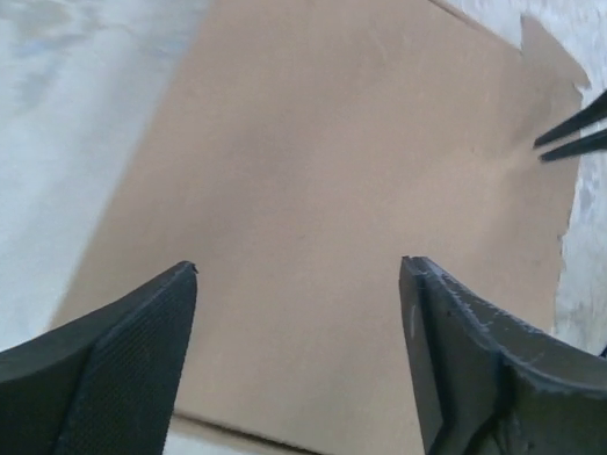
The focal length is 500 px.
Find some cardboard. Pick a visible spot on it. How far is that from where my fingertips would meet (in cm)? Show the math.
Where the fingertips would meet: pixel (304, 265), depth ~ 14.8 cm
Cardboard: pixel (335, 156), depth ~ 25.6 cm
Forward = object depth - fingertip depth = 25.6 - 14.8 = 10.8 cm
Right of the fingertips ~ 1.0 cm
Down from the fingertips ~ -3.8 cm
Straight-line distance = sqrt(forward**2 + right**2 + down**2) = sqrt(10.8**2 + 1.0**2 + (-3.8)**2) = 11.5 cm
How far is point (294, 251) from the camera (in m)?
0.24
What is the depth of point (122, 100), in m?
0.28
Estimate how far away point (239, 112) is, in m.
0.24
